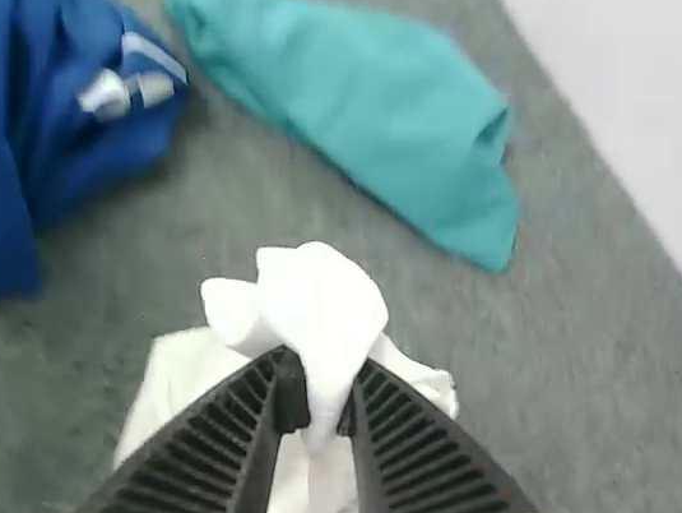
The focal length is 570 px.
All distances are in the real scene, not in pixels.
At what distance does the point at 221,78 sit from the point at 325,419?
25.9cm

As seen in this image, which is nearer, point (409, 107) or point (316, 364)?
point (316, 364)

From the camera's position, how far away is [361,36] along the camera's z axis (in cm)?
33.4

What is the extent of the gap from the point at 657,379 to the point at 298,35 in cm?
32.4

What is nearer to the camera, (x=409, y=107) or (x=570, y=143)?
(x=409, y=107)

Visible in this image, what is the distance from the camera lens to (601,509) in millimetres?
346

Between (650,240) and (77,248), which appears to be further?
(650,240)

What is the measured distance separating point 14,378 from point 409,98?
0.248 metres

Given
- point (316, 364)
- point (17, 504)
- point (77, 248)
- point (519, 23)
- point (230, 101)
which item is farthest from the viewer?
point (519, 23)

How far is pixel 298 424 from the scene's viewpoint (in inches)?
4.85

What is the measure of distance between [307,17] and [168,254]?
152mm

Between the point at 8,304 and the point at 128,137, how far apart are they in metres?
0.098

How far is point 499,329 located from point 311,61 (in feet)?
0.650

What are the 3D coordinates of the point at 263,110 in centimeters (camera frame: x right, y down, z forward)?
(-4.6, -8.7, 34.5)

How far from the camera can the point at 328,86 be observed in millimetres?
326

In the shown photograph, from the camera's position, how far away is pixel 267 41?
0.316m

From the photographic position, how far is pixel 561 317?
1.248ft

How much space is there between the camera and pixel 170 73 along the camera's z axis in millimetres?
294

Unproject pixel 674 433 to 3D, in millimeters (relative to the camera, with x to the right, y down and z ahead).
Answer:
(225, 119, 380)

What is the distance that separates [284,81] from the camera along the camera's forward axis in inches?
12.76

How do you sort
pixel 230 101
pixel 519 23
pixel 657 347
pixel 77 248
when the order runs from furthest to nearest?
pixel 519 23
pixel 657 347
pixel 230 101
pixel 77 248

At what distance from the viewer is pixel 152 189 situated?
1.046ft

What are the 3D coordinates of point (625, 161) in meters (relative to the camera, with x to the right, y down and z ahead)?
(0.215, -0.072, 0.429)
